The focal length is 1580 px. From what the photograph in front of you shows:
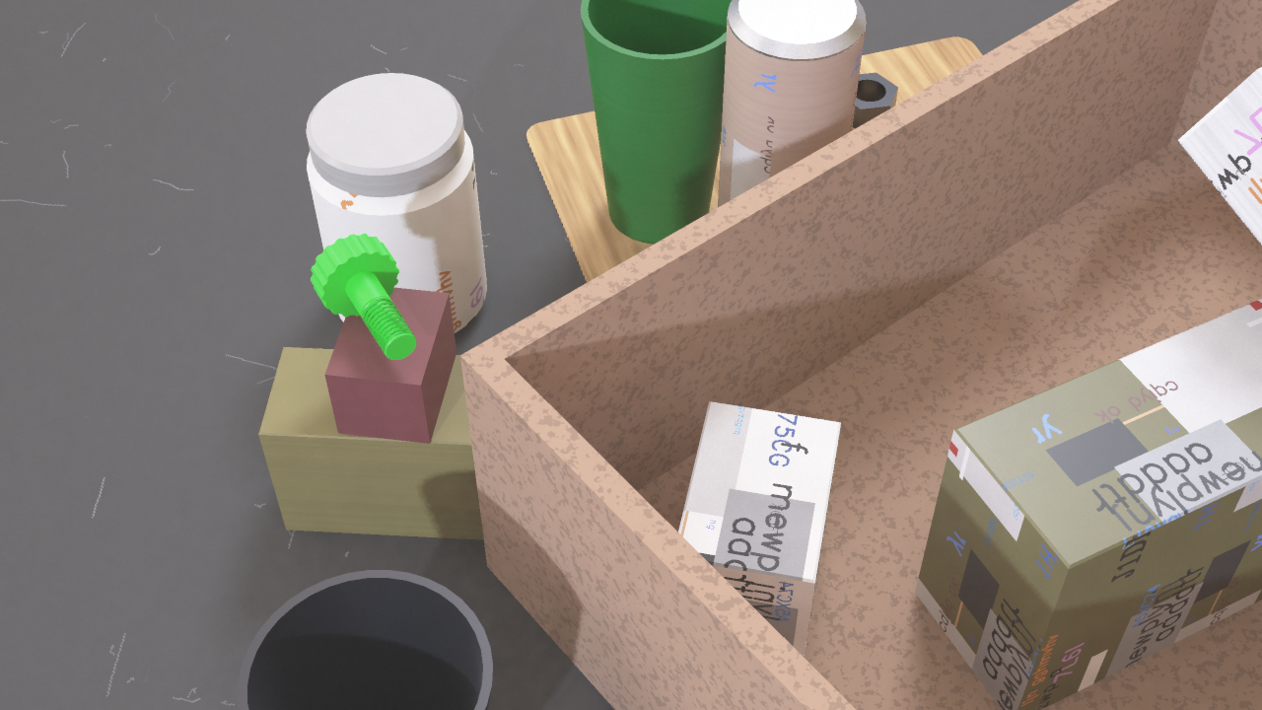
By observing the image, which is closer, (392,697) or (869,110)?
(392,697)

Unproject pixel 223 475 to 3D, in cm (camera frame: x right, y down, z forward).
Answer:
(-16.1, 4.8, 62.5)

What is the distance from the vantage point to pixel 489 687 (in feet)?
1.55

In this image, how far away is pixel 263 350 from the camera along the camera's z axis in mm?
668

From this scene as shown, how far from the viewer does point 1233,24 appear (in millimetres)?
686

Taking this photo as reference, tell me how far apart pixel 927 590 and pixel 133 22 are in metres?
0.51

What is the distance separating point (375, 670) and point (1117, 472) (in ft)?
0.82

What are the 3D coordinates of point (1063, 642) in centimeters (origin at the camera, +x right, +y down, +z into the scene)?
(14.1, 9.4, 51.4)

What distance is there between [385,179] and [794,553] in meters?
0.21

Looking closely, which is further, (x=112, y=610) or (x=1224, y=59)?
(x=1224, y=59)

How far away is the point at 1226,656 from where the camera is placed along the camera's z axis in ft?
1.85

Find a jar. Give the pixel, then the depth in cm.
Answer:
[401, 182], 59.8 cm

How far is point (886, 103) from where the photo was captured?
75.2cm

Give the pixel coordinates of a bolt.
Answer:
(364, 290)

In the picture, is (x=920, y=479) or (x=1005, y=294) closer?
(x=920, y=479)

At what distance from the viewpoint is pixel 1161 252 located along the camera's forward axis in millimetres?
699

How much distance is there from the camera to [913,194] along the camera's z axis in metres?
0.61

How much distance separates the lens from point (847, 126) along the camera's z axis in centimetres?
62.8

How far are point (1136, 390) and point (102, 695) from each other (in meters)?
0.37
